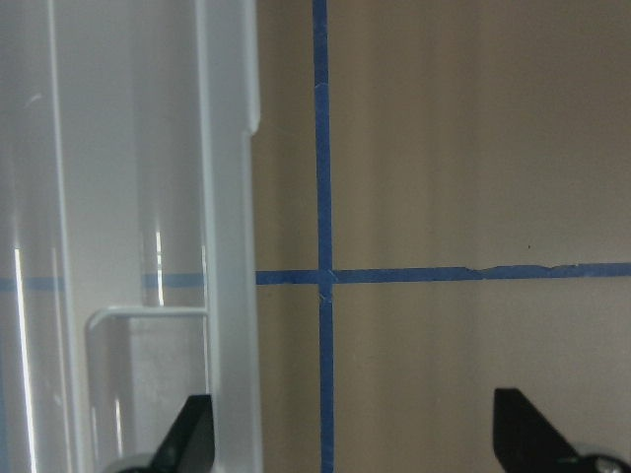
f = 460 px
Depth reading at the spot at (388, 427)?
approx. 34.2 cm
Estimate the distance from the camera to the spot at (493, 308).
approx. 33.8 cm
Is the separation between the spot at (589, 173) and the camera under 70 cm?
yes
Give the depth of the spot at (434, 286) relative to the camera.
approx. 33.5 cm
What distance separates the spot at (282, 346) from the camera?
approx. 33.5 cm
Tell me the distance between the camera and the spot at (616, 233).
approx. 33.7 cm
